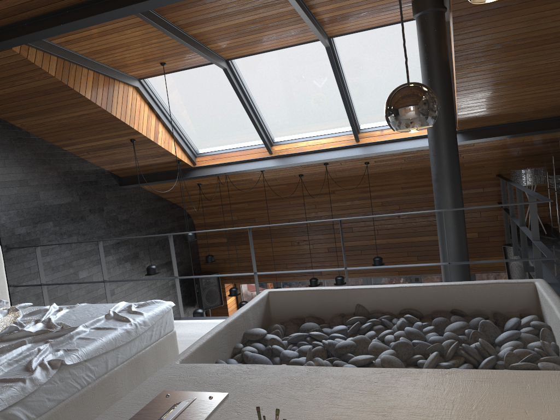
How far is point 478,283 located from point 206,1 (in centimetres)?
336

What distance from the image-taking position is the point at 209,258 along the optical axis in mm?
8491

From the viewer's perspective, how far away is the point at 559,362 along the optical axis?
2.13 m

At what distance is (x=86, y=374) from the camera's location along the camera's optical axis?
2.54 meters

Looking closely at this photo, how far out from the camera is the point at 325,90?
637 cm

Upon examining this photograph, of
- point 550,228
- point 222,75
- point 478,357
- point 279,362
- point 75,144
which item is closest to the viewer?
point 478,357

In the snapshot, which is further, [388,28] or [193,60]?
[193,60]

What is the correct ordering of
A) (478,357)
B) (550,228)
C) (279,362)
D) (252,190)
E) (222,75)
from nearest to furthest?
(478,357) → (279,362) → (222,75) → (550,228) → (252,190)

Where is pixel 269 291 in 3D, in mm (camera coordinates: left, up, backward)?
(77, -590, -3482)

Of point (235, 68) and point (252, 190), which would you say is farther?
point (252, 190)

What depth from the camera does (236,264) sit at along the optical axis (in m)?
10.1

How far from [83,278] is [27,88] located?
2931 mm

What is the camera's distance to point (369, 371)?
6.44ft

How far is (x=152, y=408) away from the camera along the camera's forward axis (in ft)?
6.09

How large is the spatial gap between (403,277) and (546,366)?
7.50m

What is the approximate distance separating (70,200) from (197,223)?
3496 mm

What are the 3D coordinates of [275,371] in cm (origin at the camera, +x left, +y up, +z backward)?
(2, -69, -206)

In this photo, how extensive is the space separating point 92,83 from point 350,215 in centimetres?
521

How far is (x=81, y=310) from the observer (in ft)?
11.2

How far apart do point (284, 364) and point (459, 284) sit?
1.25 metres

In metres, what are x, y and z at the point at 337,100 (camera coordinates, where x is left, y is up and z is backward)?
(-0.77, 1.45, -6.50)

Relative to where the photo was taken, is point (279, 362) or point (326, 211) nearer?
point (279, 362)

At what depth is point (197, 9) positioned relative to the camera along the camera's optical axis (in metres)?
4.59
